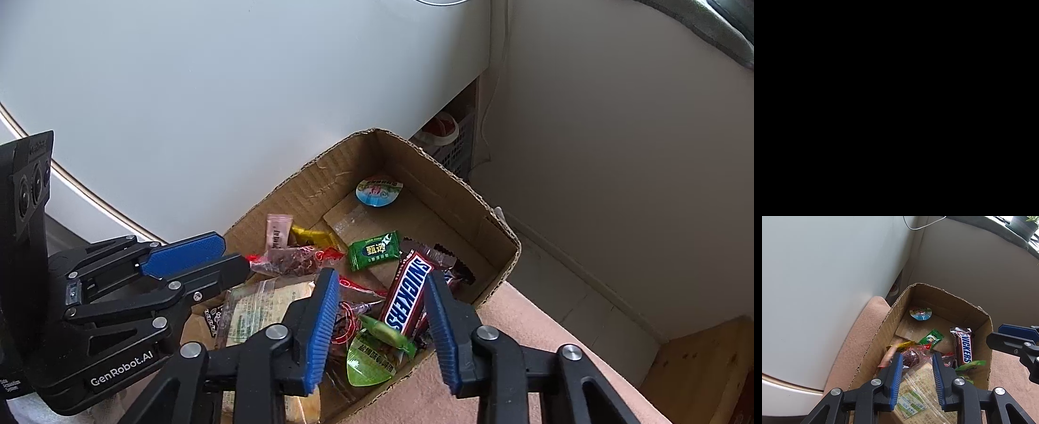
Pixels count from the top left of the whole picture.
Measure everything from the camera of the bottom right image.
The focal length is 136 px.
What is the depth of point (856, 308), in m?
0.246
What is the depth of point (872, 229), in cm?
18.1
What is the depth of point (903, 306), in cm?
24.0
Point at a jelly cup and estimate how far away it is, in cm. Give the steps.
Position in the image: (920, 313)
Edge pixels: (910, 314), (931, 314)
Size in pixels = 931 - 910 = 21 px
Actual size ≈ 4.0 cm
Depth = focal length * actual size / size in pixels = 136 * 4.0 / 21 = 25.9 cm
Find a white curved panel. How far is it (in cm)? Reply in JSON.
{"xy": [810, 263], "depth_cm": 9.3}
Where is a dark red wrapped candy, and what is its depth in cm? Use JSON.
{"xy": [911, 359], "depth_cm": 18.3}
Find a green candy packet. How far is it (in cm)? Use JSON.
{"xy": [931, 338], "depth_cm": 24.3}
